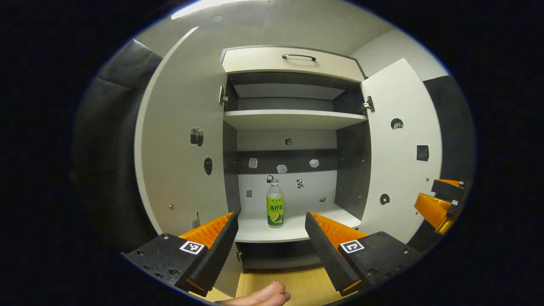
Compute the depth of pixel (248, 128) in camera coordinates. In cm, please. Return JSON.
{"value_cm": 54.7}

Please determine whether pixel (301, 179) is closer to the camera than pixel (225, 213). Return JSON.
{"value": false}

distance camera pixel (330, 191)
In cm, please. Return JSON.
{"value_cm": 61.3}

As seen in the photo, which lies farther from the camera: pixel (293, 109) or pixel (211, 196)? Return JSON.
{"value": "pixel (293, 109)"}

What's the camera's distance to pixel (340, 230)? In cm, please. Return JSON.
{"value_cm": 9.3}

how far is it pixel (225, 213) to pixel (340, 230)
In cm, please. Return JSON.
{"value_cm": 29.8}

